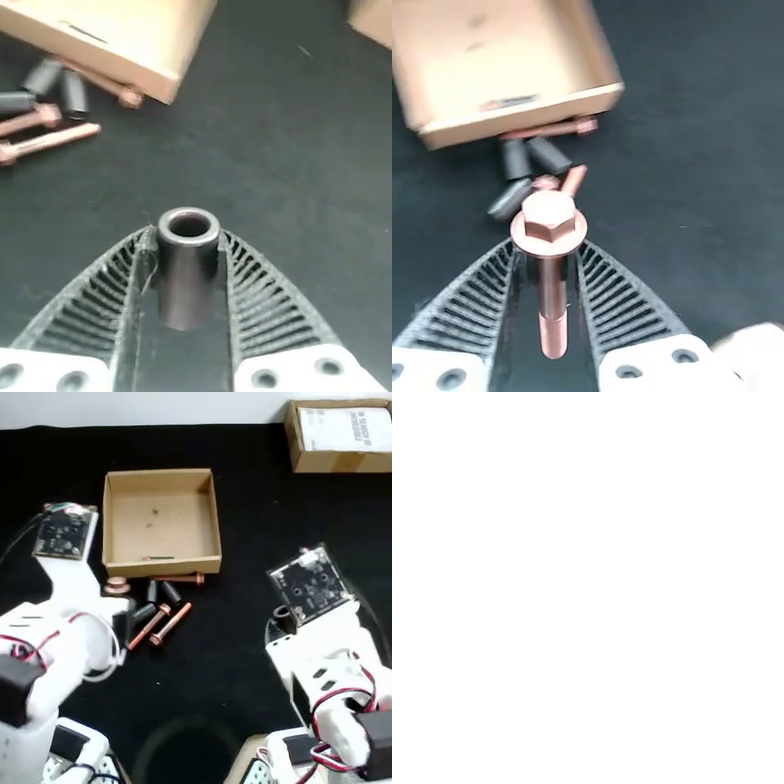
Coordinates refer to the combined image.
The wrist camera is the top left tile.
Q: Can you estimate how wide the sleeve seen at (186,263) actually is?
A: Around 1.8 cm.
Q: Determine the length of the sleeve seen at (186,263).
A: Around 4.2 cm.
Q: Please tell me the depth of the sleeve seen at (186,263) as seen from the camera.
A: Around 12.1 cm.
